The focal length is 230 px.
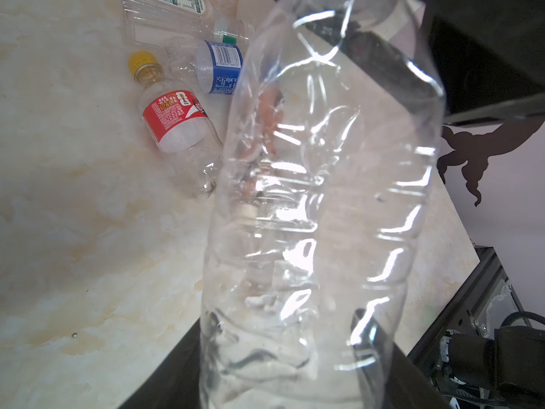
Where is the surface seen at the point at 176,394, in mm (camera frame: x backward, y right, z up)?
(-65, -26, -48)

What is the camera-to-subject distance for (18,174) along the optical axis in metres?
0.213

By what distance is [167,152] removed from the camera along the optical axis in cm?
24.0

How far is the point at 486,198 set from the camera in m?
0.516

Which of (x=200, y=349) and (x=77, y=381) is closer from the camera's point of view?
(x=200, y=349)

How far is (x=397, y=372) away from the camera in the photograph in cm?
6.2

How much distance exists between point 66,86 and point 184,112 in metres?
0.134

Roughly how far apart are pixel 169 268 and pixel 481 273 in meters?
0.619

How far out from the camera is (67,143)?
0.233m

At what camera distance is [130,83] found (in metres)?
0.273

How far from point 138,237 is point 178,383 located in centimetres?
20.5

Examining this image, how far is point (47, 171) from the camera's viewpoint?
222 mm

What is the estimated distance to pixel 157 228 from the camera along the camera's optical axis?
24.8 cm

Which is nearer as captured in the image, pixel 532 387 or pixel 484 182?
pixel 532 387

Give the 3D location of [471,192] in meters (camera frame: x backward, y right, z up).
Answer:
(-0.538, 0.494, 0.027)

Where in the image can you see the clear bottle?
(324, 212)

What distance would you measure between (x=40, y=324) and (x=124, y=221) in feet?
0.305

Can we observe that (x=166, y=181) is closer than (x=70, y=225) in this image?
No
